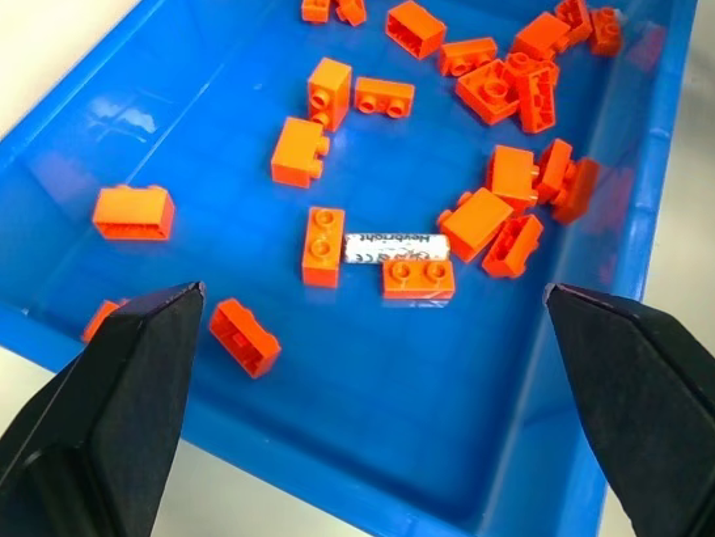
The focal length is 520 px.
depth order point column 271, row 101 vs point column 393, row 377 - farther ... point column 271, row 101
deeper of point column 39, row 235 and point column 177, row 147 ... point column 177, row 147
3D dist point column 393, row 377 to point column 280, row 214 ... 3.6 in
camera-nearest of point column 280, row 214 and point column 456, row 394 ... point column 456, row 394
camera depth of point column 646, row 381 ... 2.8 in
